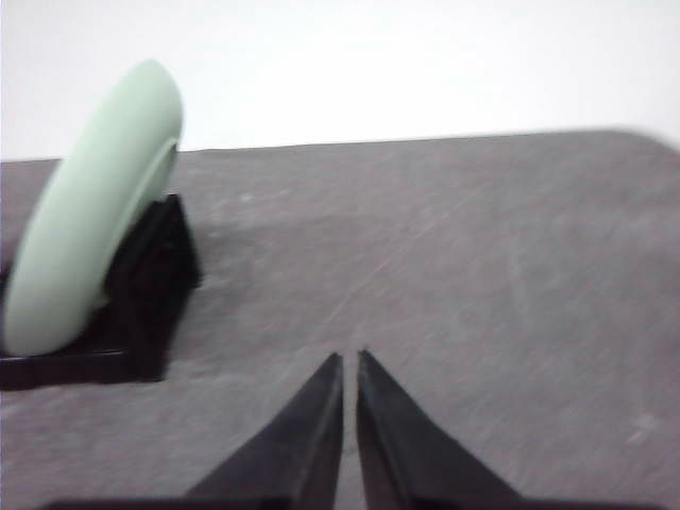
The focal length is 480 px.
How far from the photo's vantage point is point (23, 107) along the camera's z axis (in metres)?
0.687

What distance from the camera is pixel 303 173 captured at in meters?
0.615

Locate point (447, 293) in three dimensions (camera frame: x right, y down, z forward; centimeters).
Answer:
(7.6, 3.1, 37.2)

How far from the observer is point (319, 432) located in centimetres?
8.2

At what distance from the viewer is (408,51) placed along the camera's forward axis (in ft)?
2.160

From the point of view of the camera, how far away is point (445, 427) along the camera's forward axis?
0.265 meters

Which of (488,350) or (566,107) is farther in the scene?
(566,107)

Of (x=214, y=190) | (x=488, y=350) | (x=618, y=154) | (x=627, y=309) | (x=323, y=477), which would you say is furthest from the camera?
(x=618, y=154)

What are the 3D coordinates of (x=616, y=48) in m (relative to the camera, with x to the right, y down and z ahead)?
(0.367, -0.282, 0.662)

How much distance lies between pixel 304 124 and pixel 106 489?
1.829 feet

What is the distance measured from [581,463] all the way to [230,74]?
24.47 inches

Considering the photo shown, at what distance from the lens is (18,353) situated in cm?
26.3

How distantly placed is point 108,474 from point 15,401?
0.324ft

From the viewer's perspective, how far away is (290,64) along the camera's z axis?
26.11 inches

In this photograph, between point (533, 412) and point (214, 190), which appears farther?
point (214, 190)

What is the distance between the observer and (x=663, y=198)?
500mm

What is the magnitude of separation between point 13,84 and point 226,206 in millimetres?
403

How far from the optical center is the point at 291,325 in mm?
348

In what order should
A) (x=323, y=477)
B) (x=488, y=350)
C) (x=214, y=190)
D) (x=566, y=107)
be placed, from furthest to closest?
1. (x=566, y=107)
2. (x=214, y=190)
3. (x=488, y=350)
4. (x=323, y=477)

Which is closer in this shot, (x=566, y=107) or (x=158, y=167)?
(x=158, y=167)

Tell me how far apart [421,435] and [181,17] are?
2.256ft

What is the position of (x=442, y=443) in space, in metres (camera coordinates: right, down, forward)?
(0.015, 0.031, 0.080)

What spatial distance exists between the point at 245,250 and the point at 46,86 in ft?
1.504
